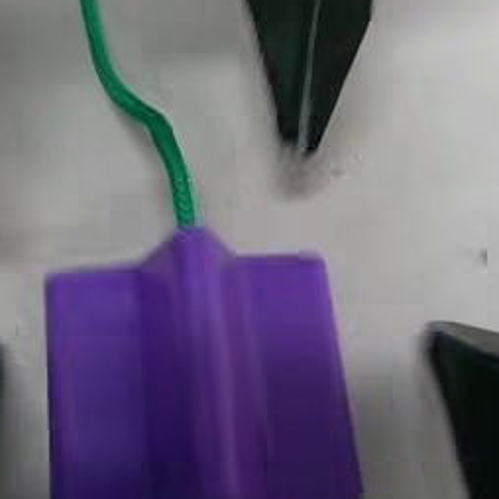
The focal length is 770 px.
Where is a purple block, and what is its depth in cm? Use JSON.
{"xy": [195, 364], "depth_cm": 8.4}
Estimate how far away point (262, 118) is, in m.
0.117
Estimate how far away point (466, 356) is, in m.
0.093
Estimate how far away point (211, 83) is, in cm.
11.9
